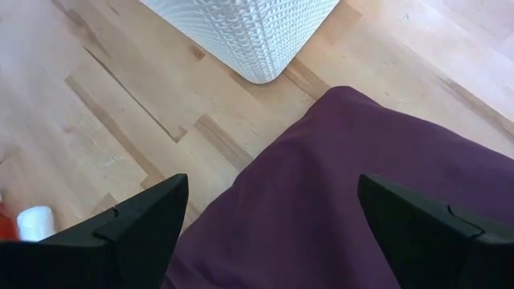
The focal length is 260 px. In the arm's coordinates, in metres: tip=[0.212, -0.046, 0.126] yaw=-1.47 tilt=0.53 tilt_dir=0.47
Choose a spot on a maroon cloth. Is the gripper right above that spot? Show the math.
Maroon cloth: at (281, 236)
Spot straight below the gripper: (295, 185)
Offset right in the picture ≈ -0.011 m
Offset up in the picture ≈ -0.039 m
Picture right, in the arm's axes = (cos(yaw), sin(yaw)) = (cos(-1.47), sin(-1.47)) = (0.101, -0.995)
Picture up, in the arm's axes = (-sin(yaw), cos(yaw)) = (0.995, 0.101)
Move = offset right × picture right + offset up × picture up = -0.011 × (0.101, -0.995) + (-0.039) × (0.995, 0.101) = (-0.040, 0.007) m
Goal = tip + move = (0.212, -0.046) + (-0.040, 0.007) = (0.172, -0.039) m
Distance to move = √((-0.040)² + 0.007²) = 0.041 m
Lined up (within 0.02 m)? 0.041 ≥ 0.02, so no
